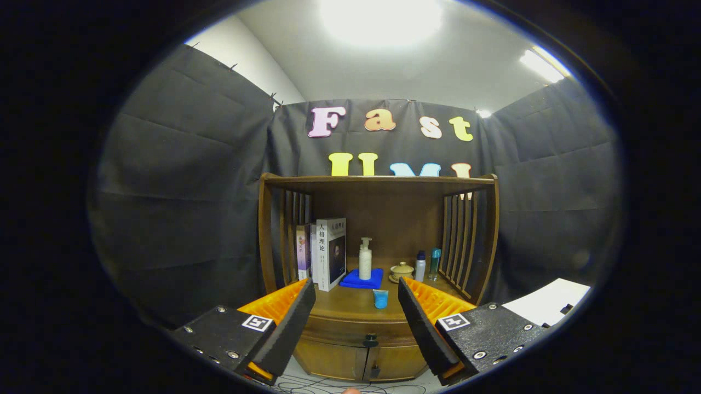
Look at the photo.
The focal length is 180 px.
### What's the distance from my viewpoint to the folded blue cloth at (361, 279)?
0.573 meters

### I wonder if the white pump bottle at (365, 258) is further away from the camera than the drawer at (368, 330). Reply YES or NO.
YES

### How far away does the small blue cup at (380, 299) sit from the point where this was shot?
0.413 meters

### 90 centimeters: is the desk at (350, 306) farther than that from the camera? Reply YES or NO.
NO

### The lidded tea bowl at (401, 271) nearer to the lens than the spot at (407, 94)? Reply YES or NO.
YES

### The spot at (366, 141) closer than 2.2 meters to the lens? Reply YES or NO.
YES

